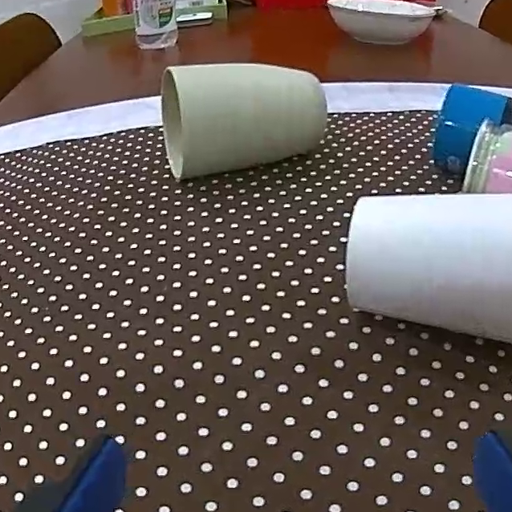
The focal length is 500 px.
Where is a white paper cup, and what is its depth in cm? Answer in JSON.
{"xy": [464, 263], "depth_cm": 18.9}
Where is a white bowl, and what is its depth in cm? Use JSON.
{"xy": [375, 20], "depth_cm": 62.2}
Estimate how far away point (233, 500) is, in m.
0.168
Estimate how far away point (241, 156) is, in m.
0.320
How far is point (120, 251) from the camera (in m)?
0.274
